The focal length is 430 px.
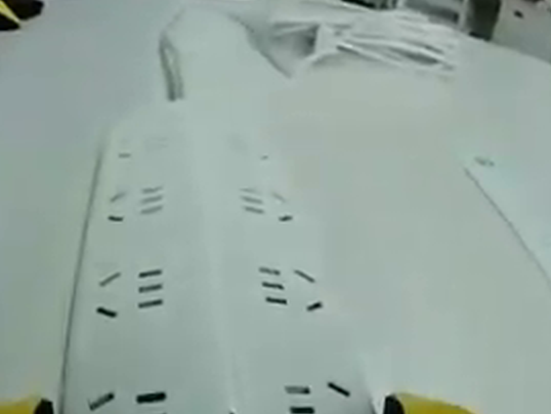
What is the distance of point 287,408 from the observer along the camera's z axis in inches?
4.15

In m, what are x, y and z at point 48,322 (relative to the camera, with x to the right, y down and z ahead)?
(-0.085, 0.044, 0.144)

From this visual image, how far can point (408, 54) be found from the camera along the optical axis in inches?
17.91

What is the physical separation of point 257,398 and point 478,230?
185 mm

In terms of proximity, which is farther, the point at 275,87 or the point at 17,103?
the point at 275,87

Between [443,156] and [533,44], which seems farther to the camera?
[533,44]

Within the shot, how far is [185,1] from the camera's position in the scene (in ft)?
1.884

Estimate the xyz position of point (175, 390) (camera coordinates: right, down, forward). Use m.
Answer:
(-0.025, 0.048, 0.104)

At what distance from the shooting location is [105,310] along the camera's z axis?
0.128 meters

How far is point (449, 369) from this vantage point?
15.8 cm

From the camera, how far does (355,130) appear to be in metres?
0.307

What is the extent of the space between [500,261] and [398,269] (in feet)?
0.231

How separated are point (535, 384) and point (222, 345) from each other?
0.143 meters

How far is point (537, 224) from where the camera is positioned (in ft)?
0.842

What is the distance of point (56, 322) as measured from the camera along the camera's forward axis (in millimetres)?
144

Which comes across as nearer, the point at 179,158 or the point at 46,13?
the point at 179,158

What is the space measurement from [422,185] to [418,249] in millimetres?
63
